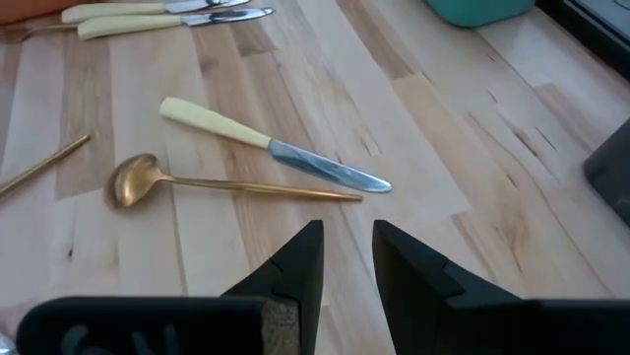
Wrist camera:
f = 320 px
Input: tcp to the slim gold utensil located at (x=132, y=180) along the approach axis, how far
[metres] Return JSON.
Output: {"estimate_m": 0.133}
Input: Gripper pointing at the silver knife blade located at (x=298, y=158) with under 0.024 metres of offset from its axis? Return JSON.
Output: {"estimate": false}
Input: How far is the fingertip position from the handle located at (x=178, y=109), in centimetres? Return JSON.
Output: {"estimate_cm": 24.0}
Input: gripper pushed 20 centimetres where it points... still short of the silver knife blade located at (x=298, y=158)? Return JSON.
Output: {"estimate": false}
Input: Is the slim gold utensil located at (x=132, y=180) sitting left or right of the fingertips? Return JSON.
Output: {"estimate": "left"}
